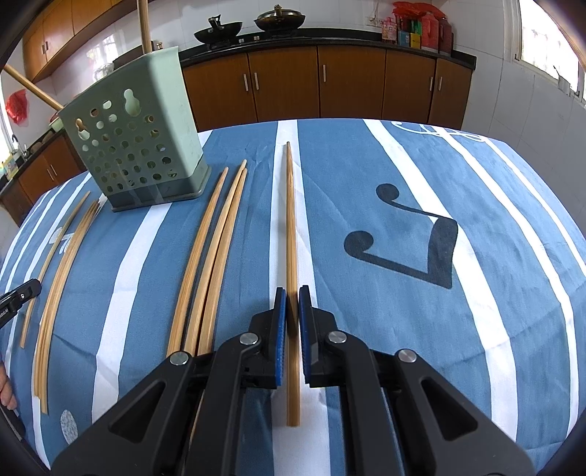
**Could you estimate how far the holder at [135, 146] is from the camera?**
15.2 centimeters

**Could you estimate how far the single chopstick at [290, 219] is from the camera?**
17.2 centimeters

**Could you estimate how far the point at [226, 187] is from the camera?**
20.8 centimeters

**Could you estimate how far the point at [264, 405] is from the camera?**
9.1 centimeters

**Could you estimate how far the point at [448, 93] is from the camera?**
105.0 centimeters

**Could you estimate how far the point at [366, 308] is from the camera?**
12.3 centimeters

